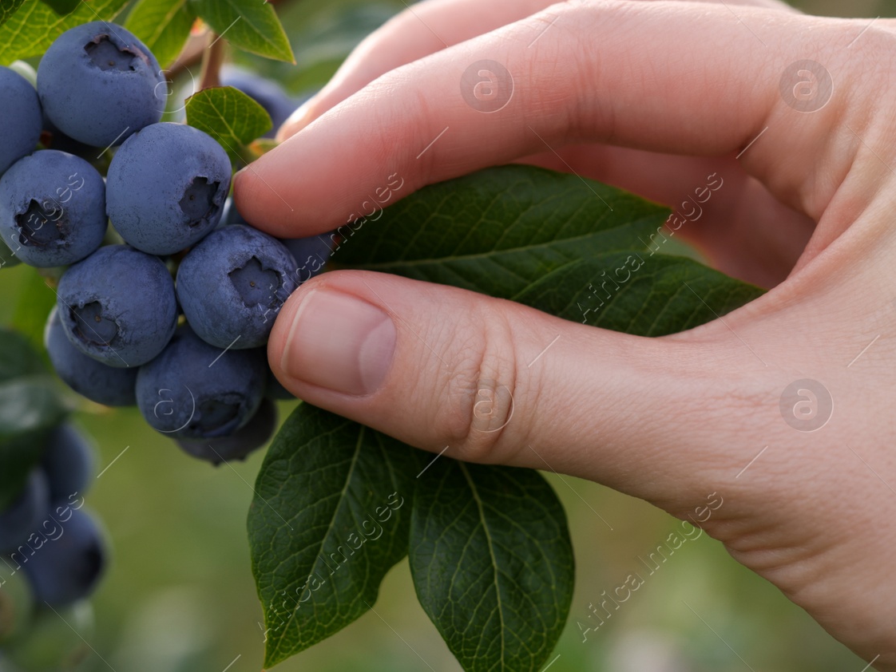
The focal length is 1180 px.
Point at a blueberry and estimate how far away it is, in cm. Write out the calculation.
Pixel: (167, 187)
Endpoints: (132, 244), (201, 131)
Span in the image = sqrt((201 - 132)^2 + (244 - 131)^2) = 132 px
Physical span: about 1.6 cm
Depth = focal length * physical span / span in the image = 1180 * 1.6 / 132 = 14.3 cm
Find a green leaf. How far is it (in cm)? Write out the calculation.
Pixel: (548, 250)
Endpoints: (359, 227), (759, 292)
Span in the image = sqrt((759 - 359)^2 + (292 - 227)^2) = 405 px
Physical span: about 5.4 cm
Depth = focal length * physical span / span in the image = 1180 * 5.4 / 405 = 15.7 cm
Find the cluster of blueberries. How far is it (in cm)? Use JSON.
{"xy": [120, 231], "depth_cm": 14.2}
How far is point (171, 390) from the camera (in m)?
0.147
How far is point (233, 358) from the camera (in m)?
0.151
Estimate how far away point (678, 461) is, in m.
0.153
